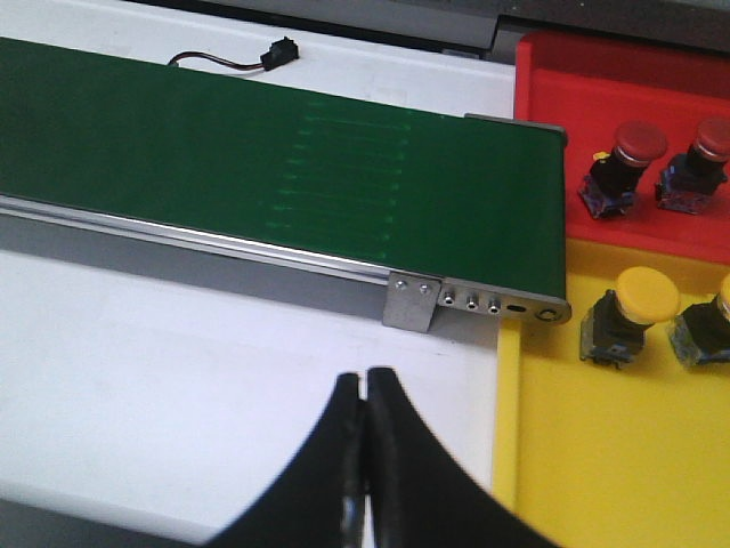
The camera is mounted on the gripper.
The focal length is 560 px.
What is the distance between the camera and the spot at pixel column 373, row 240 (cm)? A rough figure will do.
36 centimetres.
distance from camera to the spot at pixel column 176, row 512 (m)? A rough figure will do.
0.33 metres.
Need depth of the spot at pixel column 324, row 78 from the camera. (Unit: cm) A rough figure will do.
56 centimetres.
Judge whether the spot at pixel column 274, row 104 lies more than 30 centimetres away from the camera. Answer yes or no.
Yes.
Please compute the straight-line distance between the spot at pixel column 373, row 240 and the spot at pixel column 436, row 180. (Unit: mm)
69 millimetres.
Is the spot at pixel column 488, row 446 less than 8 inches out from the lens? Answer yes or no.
No.
